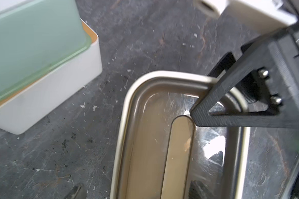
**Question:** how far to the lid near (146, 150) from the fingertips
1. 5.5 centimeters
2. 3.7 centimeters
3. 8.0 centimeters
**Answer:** 3.

